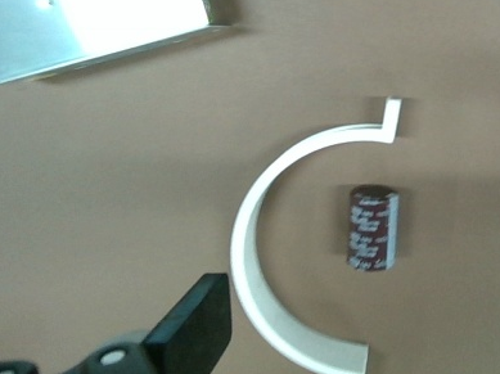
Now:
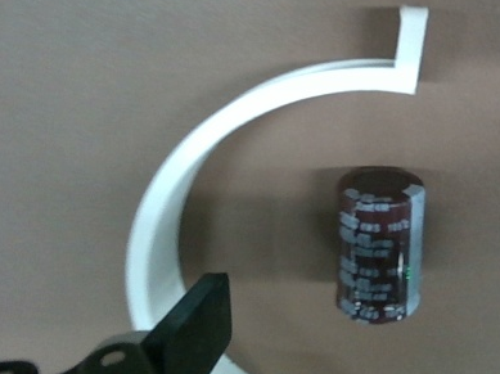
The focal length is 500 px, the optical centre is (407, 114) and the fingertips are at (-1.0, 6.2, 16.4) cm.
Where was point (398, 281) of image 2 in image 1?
[382, 245]
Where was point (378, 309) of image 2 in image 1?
[370, 262]
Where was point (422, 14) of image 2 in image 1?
[397, 102]
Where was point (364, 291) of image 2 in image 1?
[362, 251]
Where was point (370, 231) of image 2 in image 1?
[367, 216]
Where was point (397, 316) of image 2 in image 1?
[382, 267]
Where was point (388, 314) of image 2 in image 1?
[376, 265]
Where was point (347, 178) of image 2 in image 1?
[355, 189]
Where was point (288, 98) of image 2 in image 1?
[324, 144]
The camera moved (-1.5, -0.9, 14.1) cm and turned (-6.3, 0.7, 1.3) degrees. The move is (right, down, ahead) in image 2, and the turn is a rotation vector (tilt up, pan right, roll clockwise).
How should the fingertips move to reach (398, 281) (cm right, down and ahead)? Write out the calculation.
Same point in image 1: (382, 245)
Lens distortion: small
Without the rotation = (382, 245) rotated by (6.3, -0.7, -1.3) degrees = (379, 188)
Disparity in y = 188 - 281 = -93 px
Pixels from centre = 188 - 114 = 74 px
Depth = (focal length * move down - pixels from centre * move ahead) / disparity = (500 * (-0.9) - 74 * 14.1) / (-93) = (-450 - 1043.4) / (-93) = -1493.4 / (-93) = 16.1 cm
Right of the camera = (x - centre x) * depth / focal length = (398 - 407) * 16.1 / 500 = -0.3 cm
Down from the camera = (y - centre y) * depth / focal length = (281 - 114) * 16.1 / 500 = 5.4 cm
Offset = (right, down, depth) - fingertips = (-0.3, 5.4, 16.1) - (-1.0, 6.2, 16.4) = (0.7, -0.8, -0.3) cm
Is that point where the fingertips would close? yes
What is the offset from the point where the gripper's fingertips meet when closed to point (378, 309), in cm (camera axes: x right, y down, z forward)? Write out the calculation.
Same point in image 1: (370, 262)
Lens distortion: small
Without the rotation = (370, 262) rotated by (6.3, -0.7, -1.3) degrees = (368, 205)
Disparity in y = 205 - 309 = -104 px
Pixels from centre = 205 - 114 = 91 px
Depth = (focal length * move down - pixels from centre * move ahead) / disparity = (500 * (-0.9) - 91 * 14.1) / (-104) = (-450 - 1283.1) / (-104) = -1733.1 / (-104) = 16.7 cm
Right of the camera = (x - centre x) * depth / focal length = (378 - 407) * 16.7 / 500 = -1.0 cm
Down from the camera = (y - centre y) * depth / focal length = (309 - 114) * 16.7 / 500 = 6.5 cm
Offset = (right, down, depth) - fingertips = (-1.0, 6.5, 16.7) - (-1.0, 6.2, 16.4) = (0.0, 0.3, 0.3) cm
Is that point where the fingertips would close? yes
